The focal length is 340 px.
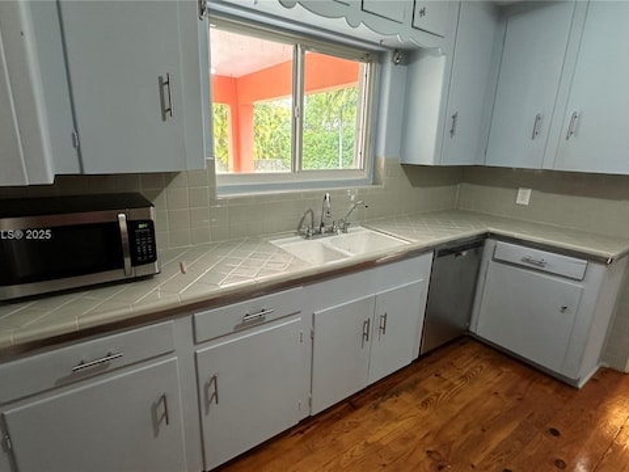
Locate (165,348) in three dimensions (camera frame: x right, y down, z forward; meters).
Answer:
(-0.54, 0.40, 1.19)

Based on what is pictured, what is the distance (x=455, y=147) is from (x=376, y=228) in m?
0.82

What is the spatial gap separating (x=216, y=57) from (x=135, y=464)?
1959 millimetres

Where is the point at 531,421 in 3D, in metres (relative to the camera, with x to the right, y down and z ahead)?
(1.20, 1.03, 1.91)

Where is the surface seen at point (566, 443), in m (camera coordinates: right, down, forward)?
(1.29, 1.07, 1.78)

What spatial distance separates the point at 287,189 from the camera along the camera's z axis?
2.09 meters

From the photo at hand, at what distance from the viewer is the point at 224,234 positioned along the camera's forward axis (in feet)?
5.98

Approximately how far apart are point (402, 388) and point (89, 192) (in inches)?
79.7

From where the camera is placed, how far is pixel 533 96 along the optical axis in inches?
89.2

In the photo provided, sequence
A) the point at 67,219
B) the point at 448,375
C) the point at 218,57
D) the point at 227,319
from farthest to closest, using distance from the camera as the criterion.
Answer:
the point at 448,375
the point at 218,57
the point at 227,319
the point at 67,219

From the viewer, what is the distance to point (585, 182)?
235 centimetres

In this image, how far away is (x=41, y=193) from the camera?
51.7 inches

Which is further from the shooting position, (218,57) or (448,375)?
(448,375)

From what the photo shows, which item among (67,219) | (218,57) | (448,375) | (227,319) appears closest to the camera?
(67,219)

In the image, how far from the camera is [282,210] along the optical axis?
201 centimetres

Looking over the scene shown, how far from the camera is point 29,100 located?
2.98 ft

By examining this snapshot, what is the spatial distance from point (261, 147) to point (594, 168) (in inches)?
79.5

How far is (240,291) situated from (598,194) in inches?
95.8

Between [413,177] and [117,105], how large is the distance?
2.09m

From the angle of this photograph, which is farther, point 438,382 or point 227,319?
point 438,382

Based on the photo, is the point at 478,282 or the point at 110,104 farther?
the point at 478,282

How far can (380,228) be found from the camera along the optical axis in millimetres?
2286

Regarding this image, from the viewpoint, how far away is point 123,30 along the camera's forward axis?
3.57ft
